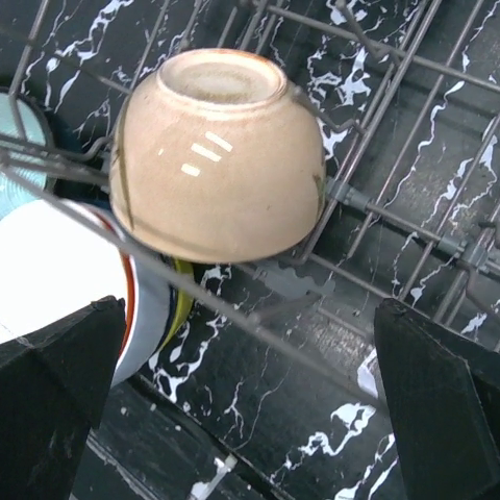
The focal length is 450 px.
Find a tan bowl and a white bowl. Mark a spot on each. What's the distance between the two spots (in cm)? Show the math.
Tan bowl: at (218, 155), depth ≈ 19.1 cm
White bowl: at (49, 268), depth ≈ 26.2 cm
Gap across the image ≈ 11.8 cm
Depth gap = 26.2 − 19.1 = 7.1 cm
Distance = √(gap across the image² + depth gap²) = √(11.8² + 7.1²) = 13.8 cm
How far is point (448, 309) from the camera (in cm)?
29.3
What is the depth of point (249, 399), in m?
0.339
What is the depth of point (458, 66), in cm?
29.0
